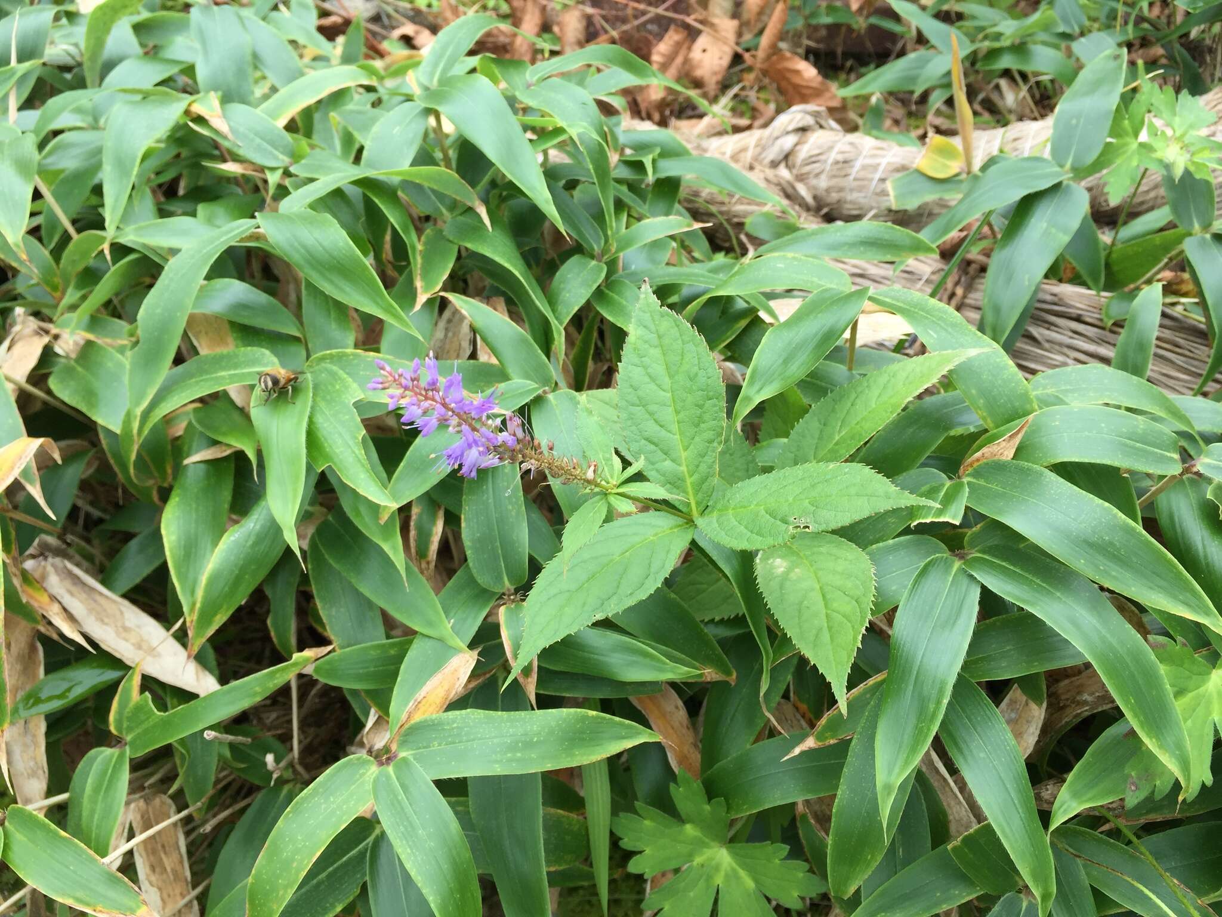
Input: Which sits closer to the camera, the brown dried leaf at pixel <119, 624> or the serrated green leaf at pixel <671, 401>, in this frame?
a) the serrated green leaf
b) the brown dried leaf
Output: a) the serrated green leaf
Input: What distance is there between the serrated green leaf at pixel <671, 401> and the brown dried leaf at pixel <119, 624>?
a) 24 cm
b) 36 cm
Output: b) 36 cm
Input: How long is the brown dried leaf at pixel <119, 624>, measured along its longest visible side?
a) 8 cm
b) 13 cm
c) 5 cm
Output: b) 13 cm
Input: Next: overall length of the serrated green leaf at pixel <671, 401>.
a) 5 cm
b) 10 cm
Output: b) 10 cm
